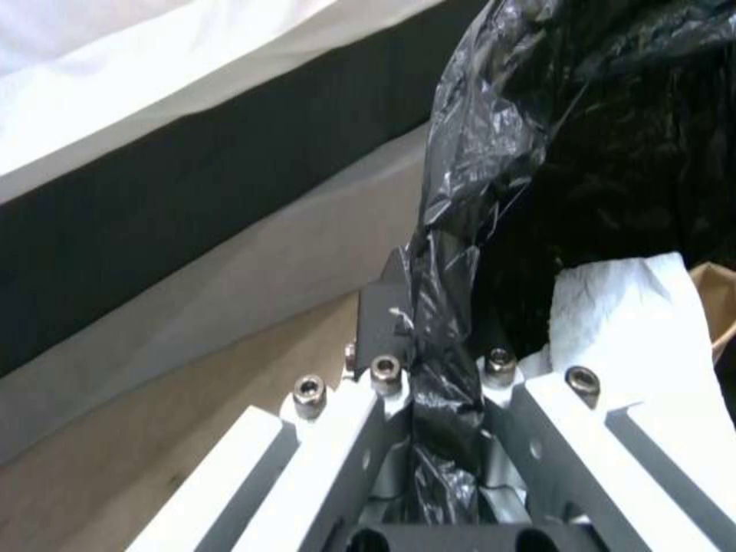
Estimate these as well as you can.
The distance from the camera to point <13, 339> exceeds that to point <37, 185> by 6 cm.
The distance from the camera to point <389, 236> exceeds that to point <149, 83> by 30 cm.
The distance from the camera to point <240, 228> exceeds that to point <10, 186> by 20 cm.
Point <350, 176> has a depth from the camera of 50 cm.
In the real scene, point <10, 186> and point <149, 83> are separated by 10 cm, point to point.
